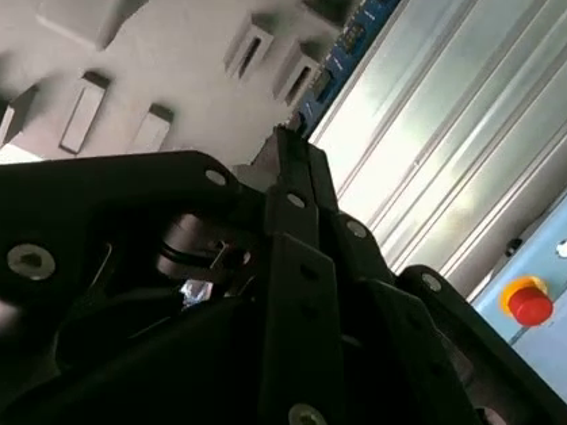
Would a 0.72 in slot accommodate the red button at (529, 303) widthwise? no
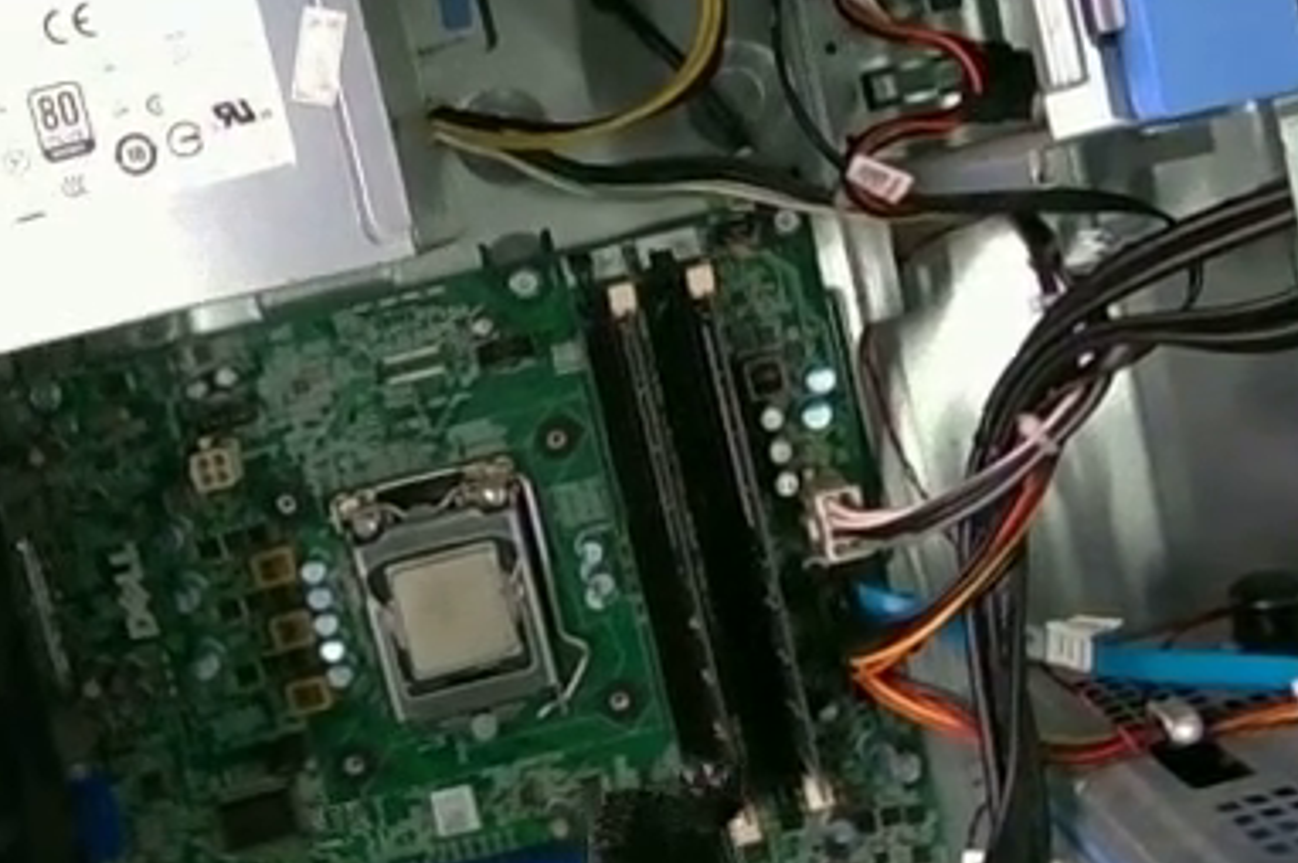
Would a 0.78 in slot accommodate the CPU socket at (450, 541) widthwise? no
